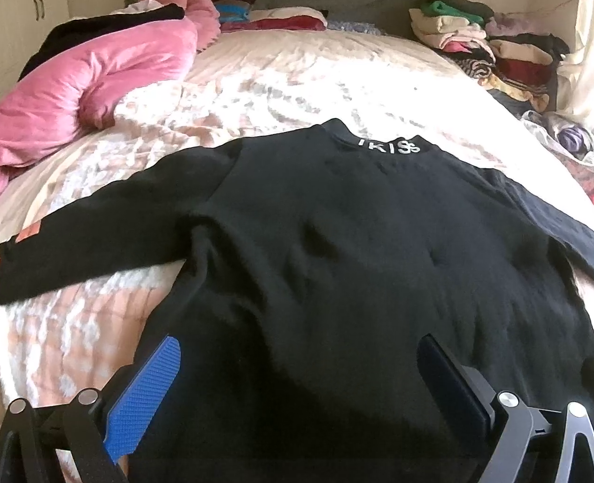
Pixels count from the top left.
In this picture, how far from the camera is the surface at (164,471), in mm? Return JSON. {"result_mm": 121}
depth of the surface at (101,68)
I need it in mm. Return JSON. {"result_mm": 425}
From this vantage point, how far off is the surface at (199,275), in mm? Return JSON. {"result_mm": 200}
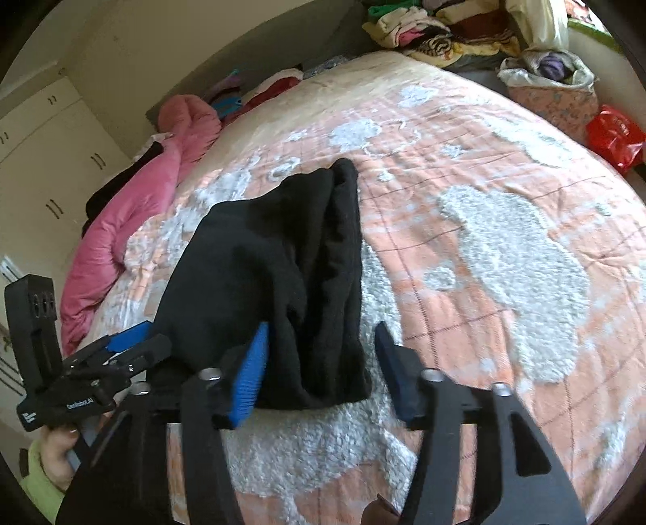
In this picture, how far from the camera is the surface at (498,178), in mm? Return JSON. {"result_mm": 181}
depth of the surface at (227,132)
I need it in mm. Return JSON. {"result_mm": 1139}
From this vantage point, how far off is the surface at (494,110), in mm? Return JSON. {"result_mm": 250}
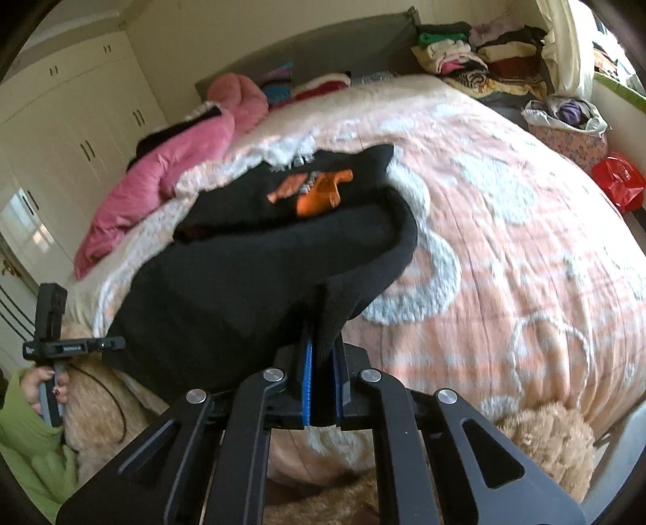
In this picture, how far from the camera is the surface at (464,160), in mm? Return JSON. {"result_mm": 298}
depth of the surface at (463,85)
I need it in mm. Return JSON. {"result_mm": 1014}
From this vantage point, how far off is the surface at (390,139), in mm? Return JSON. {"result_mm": 431}
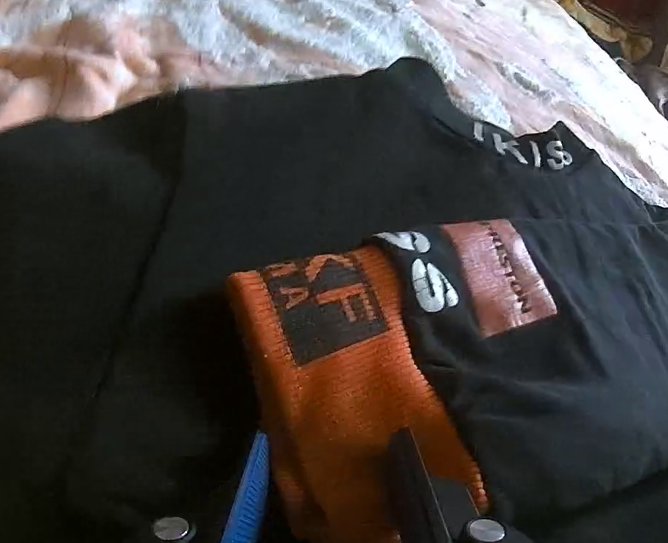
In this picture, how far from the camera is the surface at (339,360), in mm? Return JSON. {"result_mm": 116}
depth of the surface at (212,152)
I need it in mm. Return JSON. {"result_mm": 149}
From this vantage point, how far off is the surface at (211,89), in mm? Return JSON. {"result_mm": 169}
